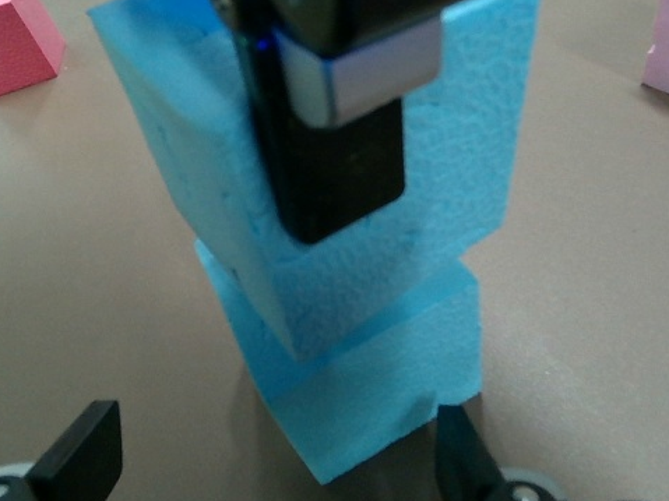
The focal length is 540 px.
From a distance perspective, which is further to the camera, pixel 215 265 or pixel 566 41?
pixel 566 41

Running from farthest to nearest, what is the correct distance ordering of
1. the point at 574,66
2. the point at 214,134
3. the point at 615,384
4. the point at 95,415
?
the point at 574,66
the point at 615,384
the point at 95,415
the point at 214,134

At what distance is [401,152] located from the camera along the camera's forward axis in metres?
0.09

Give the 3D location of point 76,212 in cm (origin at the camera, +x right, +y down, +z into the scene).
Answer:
(-14.0, -2.0, 28.7)

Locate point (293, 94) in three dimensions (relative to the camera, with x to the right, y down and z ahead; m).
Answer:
(-0.005, -0.021, 0.070)

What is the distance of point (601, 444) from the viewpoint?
6.48 inches

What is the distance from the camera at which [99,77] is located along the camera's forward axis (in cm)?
38.7

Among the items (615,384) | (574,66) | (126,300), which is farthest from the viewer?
(574,66)

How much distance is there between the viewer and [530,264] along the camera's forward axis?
0.21 metres

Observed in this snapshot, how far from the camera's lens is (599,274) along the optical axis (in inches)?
7.93

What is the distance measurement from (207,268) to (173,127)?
76 millimetres

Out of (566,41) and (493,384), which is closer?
(493,384)

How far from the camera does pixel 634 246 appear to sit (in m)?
0.21

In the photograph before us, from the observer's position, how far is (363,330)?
133mm

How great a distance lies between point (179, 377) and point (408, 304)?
0.11 meters

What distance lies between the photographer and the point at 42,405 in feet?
0.69

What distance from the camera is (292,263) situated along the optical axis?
96mm

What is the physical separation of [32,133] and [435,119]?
0.34 meters

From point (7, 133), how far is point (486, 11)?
0.37 meters

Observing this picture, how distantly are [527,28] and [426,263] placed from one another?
50 mm

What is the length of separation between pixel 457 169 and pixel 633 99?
0.20 m

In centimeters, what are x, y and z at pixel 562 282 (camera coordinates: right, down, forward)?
(8.4, 1.2, 20.2)

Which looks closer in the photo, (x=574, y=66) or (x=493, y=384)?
(x=493, y=384)
